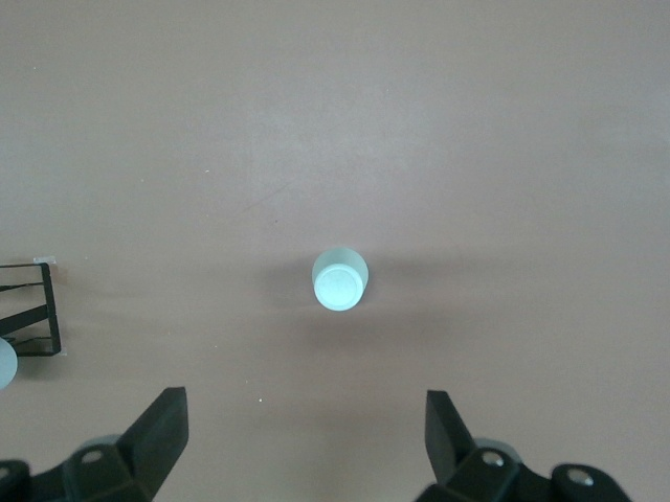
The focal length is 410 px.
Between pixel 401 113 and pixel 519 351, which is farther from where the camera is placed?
pixel 519 351

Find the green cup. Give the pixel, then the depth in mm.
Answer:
(340,278), 452 mm

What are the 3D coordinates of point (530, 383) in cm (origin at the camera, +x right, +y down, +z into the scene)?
(26.9, 18.3, 56.2)

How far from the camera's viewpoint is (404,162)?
526mm

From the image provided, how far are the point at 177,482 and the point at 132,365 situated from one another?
0.190m

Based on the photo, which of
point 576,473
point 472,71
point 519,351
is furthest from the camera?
point 519,351

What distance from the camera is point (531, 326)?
0.551m

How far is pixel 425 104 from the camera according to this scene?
51.6cm

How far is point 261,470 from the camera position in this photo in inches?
23.20

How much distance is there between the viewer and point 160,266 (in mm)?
552

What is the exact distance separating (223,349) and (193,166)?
0.254 m

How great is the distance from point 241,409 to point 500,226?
1.446 feet

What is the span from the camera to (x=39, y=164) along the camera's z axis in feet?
1.762

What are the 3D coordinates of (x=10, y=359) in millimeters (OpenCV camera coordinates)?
(-403, 132, 495)

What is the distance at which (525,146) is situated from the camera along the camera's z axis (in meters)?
0.520

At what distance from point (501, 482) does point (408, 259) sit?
0.453 m

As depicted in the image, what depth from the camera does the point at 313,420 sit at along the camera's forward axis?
22.71 inches

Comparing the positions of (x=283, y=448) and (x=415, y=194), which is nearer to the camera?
(x=415, y=194)
